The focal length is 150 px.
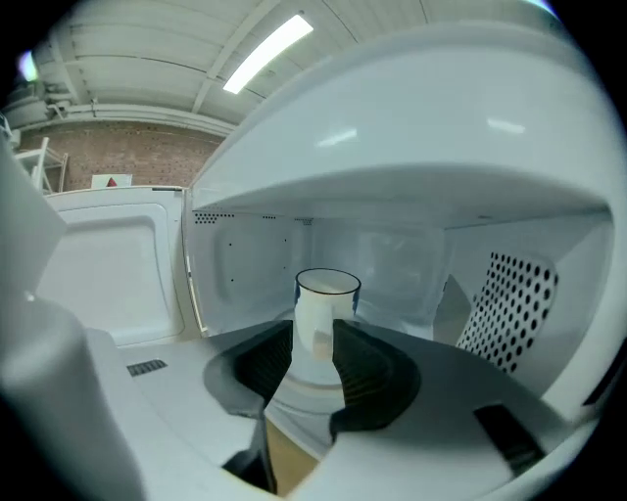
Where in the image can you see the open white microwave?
(244, 263)

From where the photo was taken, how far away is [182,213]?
0.162 metres

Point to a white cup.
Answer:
(327, 313)
